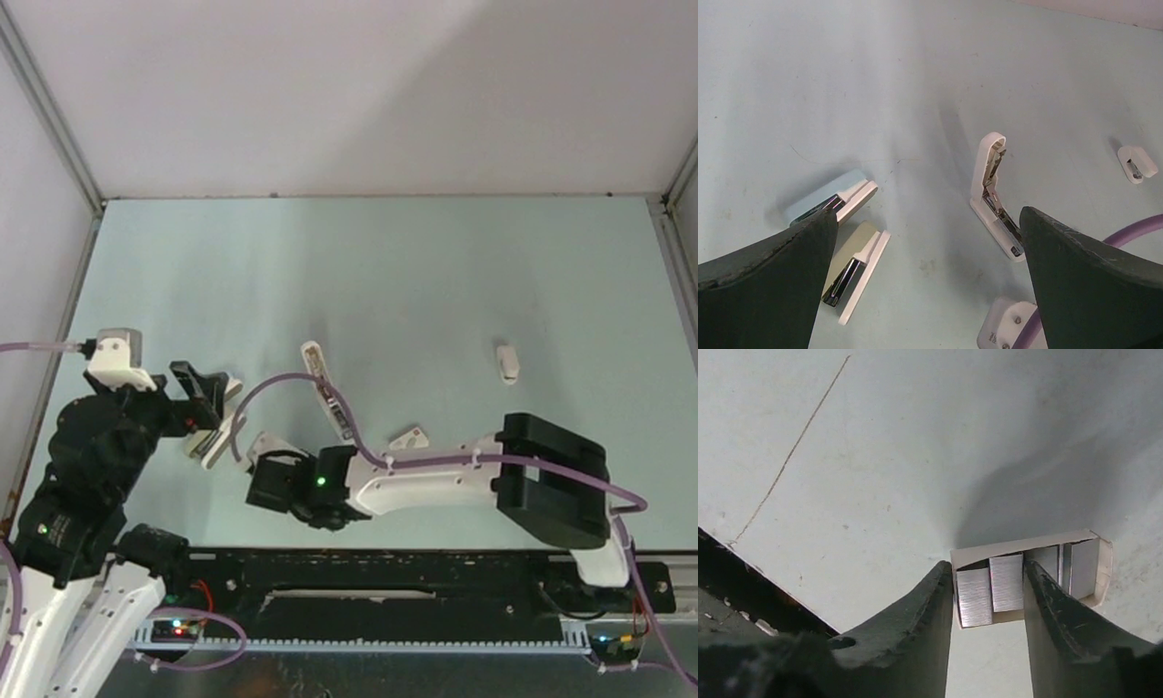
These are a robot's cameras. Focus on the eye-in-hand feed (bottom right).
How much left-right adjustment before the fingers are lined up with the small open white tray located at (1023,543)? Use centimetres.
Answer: 1.4 cm to the right
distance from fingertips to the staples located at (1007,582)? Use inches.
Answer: about 0.3 in
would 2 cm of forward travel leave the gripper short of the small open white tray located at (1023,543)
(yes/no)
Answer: no
